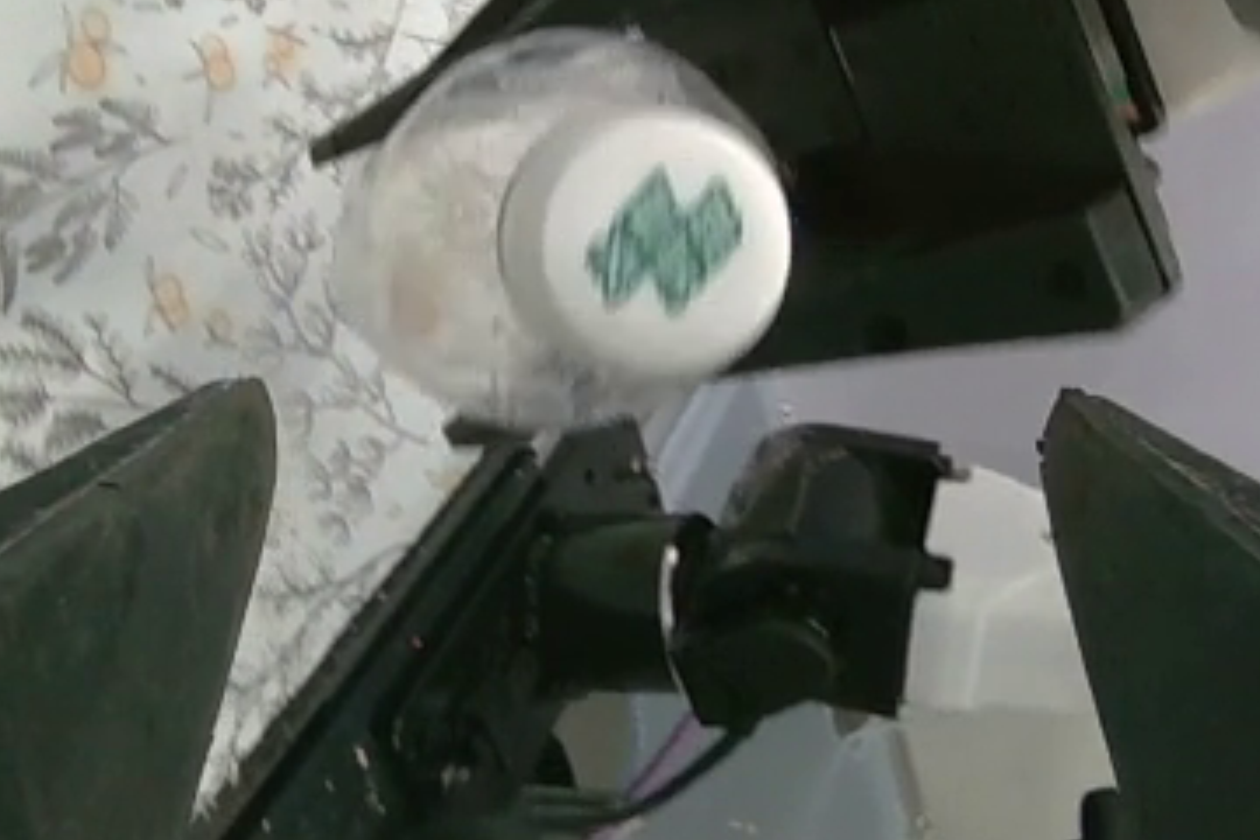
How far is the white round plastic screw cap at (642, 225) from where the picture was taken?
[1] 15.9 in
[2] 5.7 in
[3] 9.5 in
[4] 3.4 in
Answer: 2
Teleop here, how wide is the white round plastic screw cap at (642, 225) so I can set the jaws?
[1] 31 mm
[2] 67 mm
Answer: 1
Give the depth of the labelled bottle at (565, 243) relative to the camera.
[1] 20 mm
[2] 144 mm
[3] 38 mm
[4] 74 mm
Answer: 2
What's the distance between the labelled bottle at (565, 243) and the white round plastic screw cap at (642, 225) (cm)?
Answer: 0.8 cm
